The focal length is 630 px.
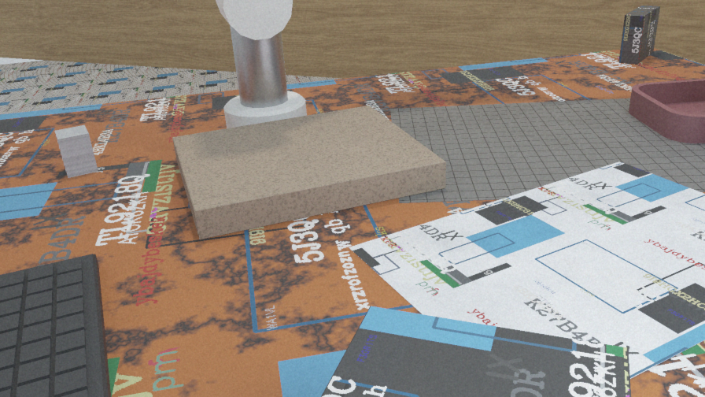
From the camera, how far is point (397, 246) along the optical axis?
0.480 metres

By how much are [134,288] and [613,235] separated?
0.359 meters

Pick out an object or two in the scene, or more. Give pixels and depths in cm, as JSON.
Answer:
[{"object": "box", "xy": [300, 168], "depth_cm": 56.1}, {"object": "block", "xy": [76, 150], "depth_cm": 63.8}]

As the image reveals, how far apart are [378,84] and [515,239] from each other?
469 millimetres

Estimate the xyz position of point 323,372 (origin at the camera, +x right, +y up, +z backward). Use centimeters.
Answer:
(-1.6, -10.0, -35.9)

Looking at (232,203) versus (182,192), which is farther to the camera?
(182,192)

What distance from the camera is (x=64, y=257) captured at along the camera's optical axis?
496 millimetres

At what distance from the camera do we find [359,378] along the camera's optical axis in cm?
25.4

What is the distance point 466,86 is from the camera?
86.7cm

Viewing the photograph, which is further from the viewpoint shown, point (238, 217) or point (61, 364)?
point (238, 217)

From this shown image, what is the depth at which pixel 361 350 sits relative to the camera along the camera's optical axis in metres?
0.270

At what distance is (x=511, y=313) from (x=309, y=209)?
0.662ft

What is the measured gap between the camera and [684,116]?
0.629 meters

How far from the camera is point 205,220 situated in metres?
0.502

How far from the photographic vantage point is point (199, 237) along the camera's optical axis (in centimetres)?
50.6

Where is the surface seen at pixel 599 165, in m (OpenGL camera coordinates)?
(0.237, 0.031, -0.598)

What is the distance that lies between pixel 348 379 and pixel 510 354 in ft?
0.227

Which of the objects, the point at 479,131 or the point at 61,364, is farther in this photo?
the point at 479,131
